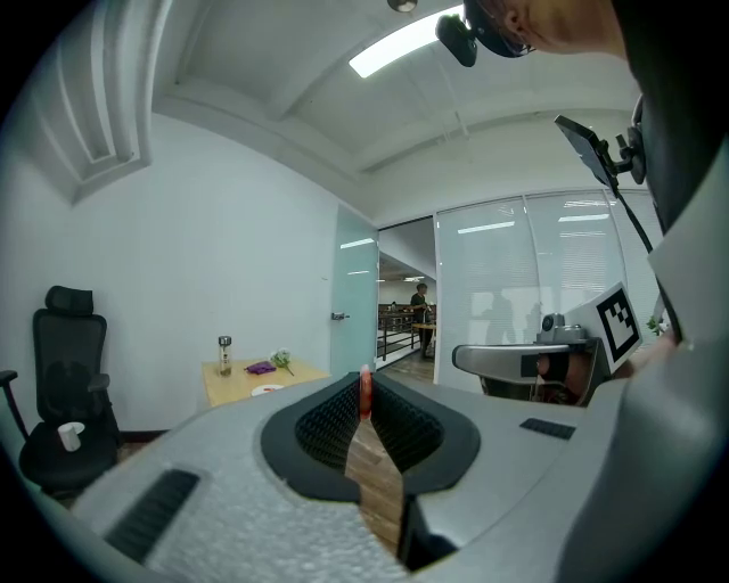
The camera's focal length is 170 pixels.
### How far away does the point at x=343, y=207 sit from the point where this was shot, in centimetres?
About 203.7 cm.

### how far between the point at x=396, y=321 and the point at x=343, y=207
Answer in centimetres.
About 286.0 cm.

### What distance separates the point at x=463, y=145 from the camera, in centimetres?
About 178.9 cm.

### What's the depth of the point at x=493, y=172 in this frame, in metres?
About 1.564 m.

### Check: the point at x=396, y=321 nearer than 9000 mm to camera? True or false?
True.

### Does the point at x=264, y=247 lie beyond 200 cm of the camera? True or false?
False.

